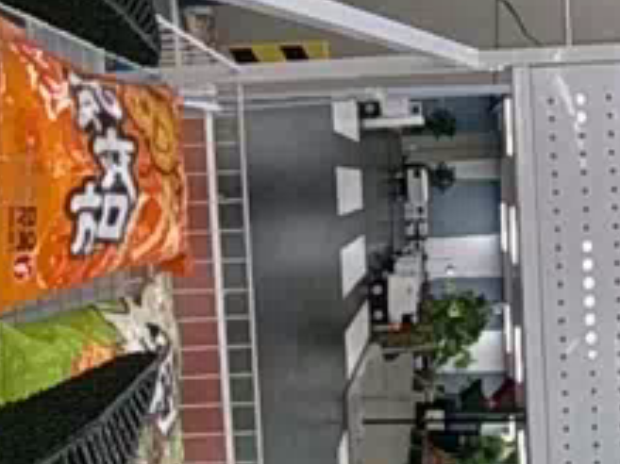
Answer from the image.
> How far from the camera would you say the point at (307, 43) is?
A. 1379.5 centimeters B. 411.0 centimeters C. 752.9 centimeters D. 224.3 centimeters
D. 224.3 centimeters
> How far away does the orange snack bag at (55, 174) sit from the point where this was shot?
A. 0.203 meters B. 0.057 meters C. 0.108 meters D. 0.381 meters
D. 0.381 meters
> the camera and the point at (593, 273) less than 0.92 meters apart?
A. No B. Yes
B. Yes
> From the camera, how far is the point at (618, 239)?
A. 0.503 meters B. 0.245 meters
A. 0.503 meters
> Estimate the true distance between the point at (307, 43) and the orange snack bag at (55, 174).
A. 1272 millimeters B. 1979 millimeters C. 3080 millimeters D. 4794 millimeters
B. 1979 millimeters
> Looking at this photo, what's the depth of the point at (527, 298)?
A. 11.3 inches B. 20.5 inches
B. 20.5 inches
